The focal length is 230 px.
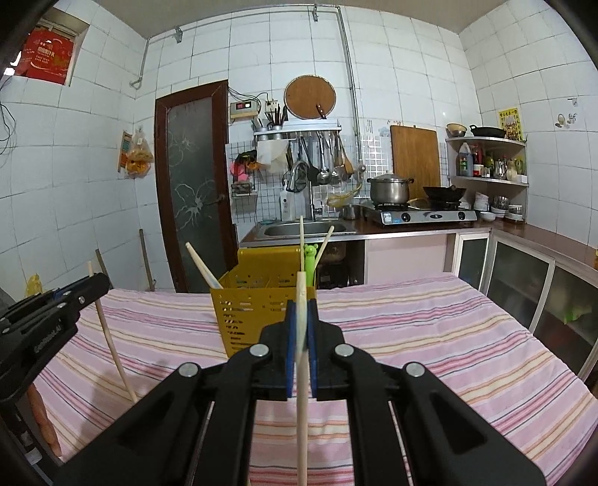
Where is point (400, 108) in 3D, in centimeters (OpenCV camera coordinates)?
(77.8, -105.1, 141.9)

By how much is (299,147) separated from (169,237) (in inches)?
48.40

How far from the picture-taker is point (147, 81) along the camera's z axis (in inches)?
49.96

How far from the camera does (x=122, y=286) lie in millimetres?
1316

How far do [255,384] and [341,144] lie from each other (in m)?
1.601

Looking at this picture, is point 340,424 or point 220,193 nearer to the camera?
point 340,424

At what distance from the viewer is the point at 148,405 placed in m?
0.045

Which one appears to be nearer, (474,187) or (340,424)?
(340,424)

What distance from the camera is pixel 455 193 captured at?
117.6 centimetres

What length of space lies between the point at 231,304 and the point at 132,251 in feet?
5.646

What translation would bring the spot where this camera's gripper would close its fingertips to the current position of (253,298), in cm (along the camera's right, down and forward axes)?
(-6.4, 3.6, 17.4)

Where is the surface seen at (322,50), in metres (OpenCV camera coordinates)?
(0.177, -1.501, 1.288)

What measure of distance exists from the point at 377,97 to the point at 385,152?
442 millimetres

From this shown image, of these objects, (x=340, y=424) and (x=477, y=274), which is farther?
(x=477, y=274)

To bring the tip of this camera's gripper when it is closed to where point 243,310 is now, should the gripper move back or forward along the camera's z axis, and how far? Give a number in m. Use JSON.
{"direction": "forward", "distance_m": 0.181}

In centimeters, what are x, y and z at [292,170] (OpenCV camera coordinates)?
(-4.6, -48.7, 143.4)

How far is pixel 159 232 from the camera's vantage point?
1.640 metres

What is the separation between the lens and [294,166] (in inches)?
56.48

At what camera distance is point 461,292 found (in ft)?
1.399

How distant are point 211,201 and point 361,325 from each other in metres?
1.511

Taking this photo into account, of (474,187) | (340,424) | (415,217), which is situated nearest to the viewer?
(340,424)

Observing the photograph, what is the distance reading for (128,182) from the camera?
143.3cm

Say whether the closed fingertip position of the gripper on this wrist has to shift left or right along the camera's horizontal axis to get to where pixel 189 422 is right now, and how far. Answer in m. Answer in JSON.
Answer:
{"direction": "left", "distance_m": 0.033}

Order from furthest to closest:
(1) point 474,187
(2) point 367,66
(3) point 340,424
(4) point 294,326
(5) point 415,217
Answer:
(1) point 474,187 → (2) point 367,66 → (5) point 415,217 → (3) point 340,424 → (4) point 294,326

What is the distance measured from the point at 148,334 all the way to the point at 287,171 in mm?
1310

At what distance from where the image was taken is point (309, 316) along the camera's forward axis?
0.341ft

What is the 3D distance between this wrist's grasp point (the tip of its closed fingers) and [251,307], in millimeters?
197
